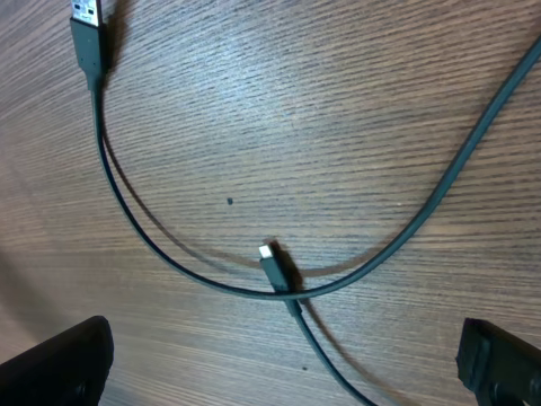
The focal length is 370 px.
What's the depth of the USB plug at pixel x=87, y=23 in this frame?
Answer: ~0.171 m
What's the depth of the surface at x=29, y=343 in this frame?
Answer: ~0.426 m
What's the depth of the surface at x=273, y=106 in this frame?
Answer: ~0.155 m
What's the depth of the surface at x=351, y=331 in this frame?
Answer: ~0.183 m
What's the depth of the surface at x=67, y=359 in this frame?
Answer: ~0.077 m
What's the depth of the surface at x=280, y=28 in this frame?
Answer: ~0.140 m
